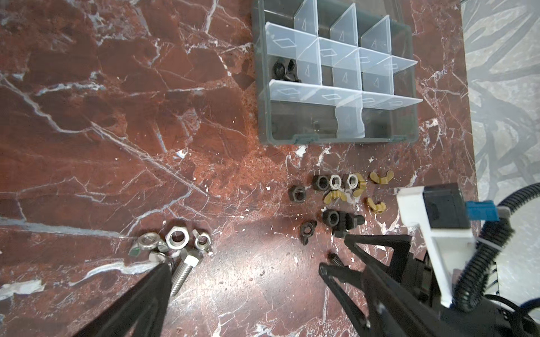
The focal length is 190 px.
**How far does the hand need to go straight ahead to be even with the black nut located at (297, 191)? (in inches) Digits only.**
7.2

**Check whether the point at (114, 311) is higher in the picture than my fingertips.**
no

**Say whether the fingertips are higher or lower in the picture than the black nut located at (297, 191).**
lower

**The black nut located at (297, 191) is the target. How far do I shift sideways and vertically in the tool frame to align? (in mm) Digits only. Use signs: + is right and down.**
(46, 73)

